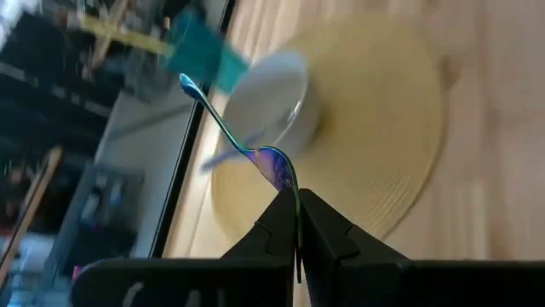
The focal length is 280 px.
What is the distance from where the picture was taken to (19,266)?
2.495 meters

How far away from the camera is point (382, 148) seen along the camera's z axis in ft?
0.934

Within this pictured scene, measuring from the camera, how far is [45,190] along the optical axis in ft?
9.442

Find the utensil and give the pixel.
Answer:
(270, 162)

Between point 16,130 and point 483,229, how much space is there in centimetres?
422.4

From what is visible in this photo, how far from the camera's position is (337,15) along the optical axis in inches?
16.20

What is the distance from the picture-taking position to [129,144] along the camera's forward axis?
11.830ft

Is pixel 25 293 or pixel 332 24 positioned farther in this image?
pixel 25 293

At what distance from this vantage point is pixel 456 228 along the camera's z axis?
0.720 ft

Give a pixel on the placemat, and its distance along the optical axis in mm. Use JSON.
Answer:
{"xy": [384, 153], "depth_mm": 282}

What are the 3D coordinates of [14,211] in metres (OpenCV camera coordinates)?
(-2.705, 0.562, 2.842)

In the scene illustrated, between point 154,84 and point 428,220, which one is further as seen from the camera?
point 154,84

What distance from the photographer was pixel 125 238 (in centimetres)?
287.1

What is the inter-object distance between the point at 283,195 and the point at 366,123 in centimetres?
24.0

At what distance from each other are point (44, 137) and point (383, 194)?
4.098 meters

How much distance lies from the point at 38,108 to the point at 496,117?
4.265 meters

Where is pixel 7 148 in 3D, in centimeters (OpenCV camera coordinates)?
(-294.8, -9.0, 301.0)

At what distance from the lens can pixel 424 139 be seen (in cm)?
25.8

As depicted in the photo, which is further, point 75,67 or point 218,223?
point 75,67

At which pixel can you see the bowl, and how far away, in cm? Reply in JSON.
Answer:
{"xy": [272, 97], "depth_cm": 38.9}
